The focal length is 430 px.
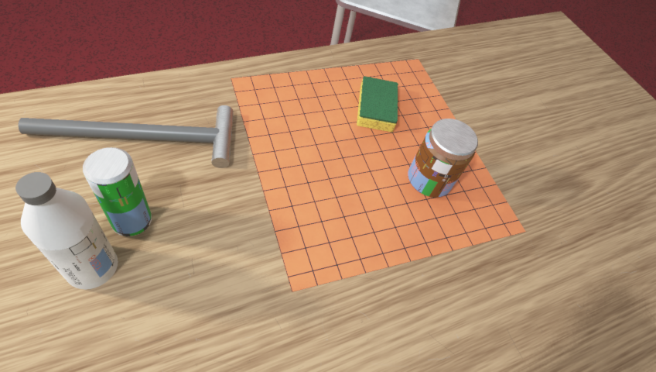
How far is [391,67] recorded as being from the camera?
879 mm

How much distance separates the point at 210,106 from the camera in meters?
0.750

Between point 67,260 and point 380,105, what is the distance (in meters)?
0.530

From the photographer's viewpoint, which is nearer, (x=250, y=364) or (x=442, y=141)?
(x=250, y=364)

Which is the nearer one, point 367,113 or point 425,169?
point 425,169

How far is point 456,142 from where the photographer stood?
24.78 inches

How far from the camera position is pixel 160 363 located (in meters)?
0.512

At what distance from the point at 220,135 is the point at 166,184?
0.111 meters

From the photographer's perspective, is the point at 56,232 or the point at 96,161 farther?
the point at 96,161

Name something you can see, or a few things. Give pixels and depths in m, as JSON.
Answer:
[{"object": "can", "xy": [118, 191], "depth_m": 0.506}, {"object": "bottle", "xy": [66, 232], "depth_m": 0.444}, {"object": "jar", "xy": [442, 157], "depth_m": 0.631}, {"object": "sponge", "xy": [377, 104], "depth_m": 0.771}]

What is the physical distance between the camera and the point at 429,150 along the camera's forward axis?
0.639 meters

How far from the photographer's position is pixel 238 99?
767 millimetres

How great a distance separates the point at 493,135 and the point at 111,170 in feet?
2.123

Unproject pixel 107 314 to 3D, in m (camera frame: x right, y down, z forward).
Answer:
(-0.271, 0.158, 0.534)

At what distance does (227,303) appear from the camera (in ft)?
1.849

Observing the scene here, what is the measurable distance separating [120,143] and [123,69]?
1320 mm

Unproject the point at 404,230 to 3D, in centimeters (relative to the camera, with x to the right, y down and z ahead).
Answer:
(11.7, 6.8, 66.5)

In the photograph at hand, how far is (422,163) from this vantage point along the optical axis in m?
0.665
